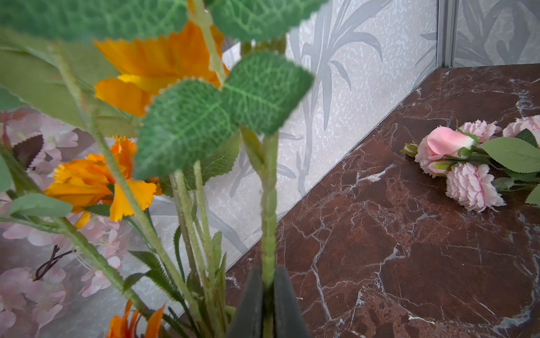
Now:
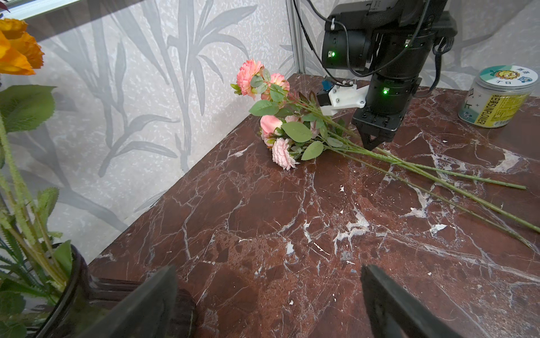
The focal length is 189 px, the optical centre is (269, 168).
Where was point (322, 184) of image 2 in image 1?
out of view
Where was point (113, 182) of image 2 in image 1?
[240, 203]
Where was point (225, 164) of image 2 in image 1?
[356, 191]
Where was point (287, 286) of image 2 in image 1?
out of view
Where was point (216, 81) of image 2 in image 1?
[343, 89]
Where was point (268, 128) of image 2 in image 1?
[442, 148]
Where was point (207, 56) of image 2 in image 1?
[339, 61]
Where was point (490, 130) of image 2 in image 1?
out of view
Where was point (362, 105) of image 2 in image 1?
out of view
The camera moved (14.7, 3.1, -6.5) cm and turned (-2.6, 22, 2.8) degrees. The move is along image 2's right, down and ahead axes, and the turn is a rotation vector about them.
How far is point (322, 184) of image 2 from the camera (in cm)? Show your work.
In image 1: out of view, so can't triangulate
Estimated depth ≈ 41.4 cm
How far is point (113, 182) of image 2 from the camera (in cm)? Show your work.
In image 1: (240, 203)
Lens distortion: small
Corrected for the turn = (240, 203) rotated by (2.6, -22, -2.8) degrees = (159, 202)
Shift in x = 159 - 113 = 46 px
Pixels from centre = 159 - 269 = -110 px
Depth = (focal length × move right - pixels from centre × move ahead) / shift = (189 × 14.7 - (-110) × (-6.5)) / 46 = (2778.3 - 715) / 46 = 2063.3 / 46 = 44.9 cm
